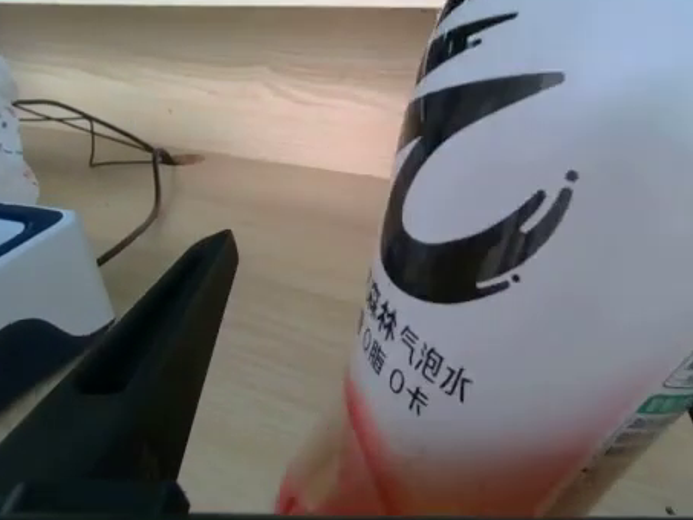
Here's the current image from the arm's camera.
What depth would a depth sensor at the camera report for the spot at (205, 502) in centimetres? No need to be exact. -> 23 cm.
What depth would a depth sensor at the camera report for the spot at (83, 329) in centimetres? No need to be exact. -> 28 cm.
What depth would a depth sensor at the camera report for the spot at (46, 216) in centimetres? No need to be exact. -> 26 cm.
What depth would a depth sensor at the camera report for the spot at (107, 266) in centimetres? No need to be exact. -> 42 cm.
What depth would a depth sensor at the camera report for the spot at (242, 427) in centimetres? No need to be exact. -> 26 cm.
What depth would a depth sensor at the camera report for the spot at (637, 481) in centimetres? No need to be exact. -> 22 cm.
Tell me the distance from the viewpoint to the spot at (19, 236). Report lengths in centimetres. No need to be exact. -> 25 cm.
